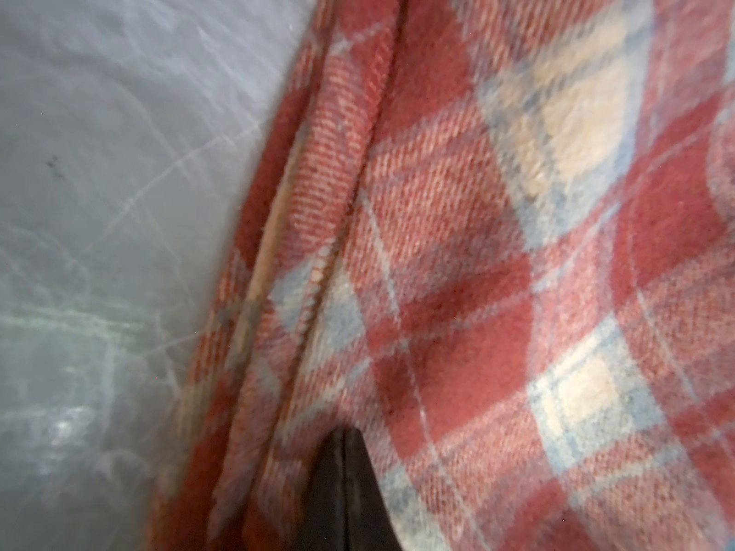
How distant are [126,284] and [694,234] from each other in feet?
0.523

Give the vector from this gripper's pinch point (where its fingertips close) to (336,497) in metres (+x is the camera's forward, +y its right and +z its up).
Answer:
(-0.028, 0.001, 0.005)

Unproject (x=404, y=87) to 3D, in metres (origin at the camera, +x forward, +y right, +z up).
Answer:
(0.077, 0.009, 0.044)

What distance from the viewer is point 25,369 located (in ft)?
0.203

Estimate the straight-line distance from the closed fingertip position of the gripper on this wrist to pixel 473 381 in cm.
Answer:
4.4

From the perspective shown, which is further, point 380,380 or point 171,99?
point 380,380

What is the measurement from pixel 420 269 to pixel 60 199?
3.34 inches

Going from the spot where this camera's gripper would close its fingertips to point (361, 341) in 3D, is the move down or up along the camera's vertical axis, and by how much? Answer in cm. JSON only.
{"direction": "up", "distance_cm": 3.2}

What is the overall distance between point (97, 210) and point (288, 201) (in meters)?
0.042

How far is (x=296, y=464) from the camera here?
80 millimetres

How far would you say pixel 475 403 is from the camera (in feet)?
0.321

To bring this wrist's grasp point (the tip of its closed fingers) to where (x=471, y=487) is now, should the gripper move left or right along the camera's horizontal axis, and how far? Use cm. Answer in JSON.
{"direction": "right", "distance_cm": 4.1}

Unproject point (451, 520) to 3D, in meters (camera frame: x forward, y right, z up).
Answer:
(0.103, 0.027, -0.074)

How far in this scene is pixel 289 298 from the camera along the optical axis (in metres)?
0.077

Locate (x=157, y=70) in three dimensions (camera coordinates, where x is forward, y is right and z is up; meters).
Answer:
(0.066, -0.048, 0.044)

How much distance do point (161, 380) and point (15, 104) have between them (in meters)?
0.062

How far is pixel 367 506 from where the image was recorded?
66mm

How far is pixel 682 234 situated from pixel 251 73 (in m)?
0.131

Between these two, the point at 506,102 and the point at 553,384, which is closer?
the point at 506,102

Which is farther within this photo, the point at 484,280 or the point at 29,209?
the point at 484,280

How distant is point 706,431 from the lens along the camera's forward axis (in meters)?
0.110

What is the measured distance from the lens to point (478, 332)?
0.301ft

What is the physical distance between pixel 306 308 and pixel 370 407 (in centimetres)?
3.3

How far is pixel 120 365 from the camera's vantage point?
7.0 cm

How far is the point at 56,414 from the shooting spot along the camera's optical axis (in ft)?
0.215
